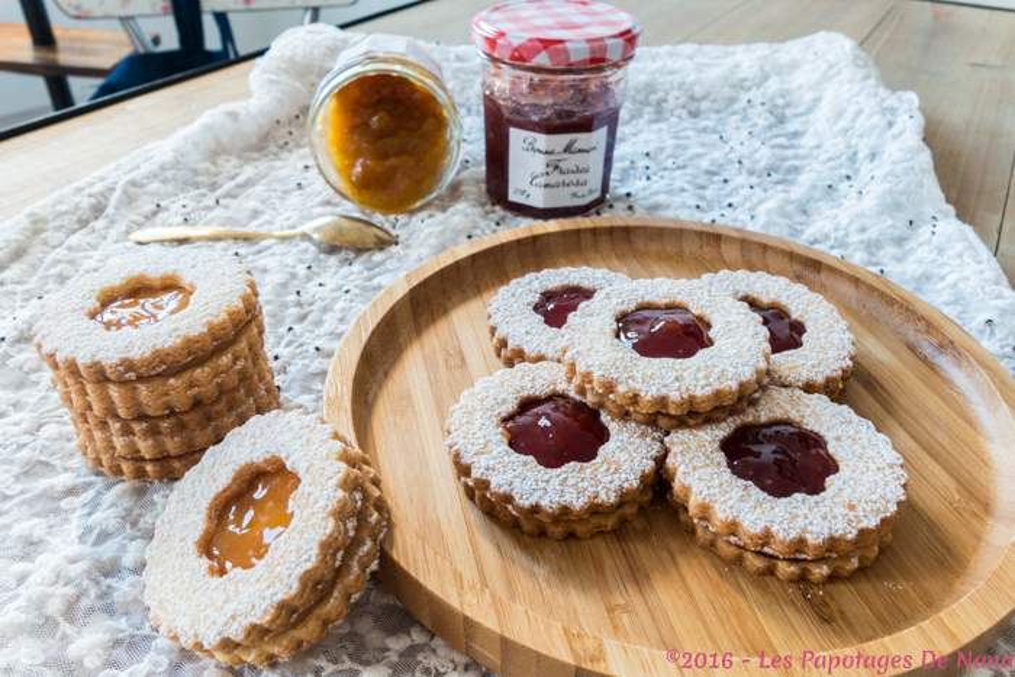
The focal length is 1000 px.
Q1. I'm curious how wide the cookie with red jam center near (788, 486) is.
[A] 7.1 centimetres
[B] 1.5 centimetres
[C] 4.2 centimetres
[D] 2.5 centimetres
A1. A

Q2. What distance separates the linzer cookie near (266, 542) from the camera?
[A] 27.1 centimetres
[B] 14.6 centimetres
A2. A

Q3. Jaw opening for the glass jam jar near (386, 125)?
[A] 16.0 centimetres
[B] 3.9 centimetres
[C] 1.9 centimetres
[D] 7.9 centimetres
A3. D

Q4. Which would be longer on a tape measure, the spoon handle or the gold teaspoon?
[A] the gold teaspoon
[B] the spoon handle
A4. A

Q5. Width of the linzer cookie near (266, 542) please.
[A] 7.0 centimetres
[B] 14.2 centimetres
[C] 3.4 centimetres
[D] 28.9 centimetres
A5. A

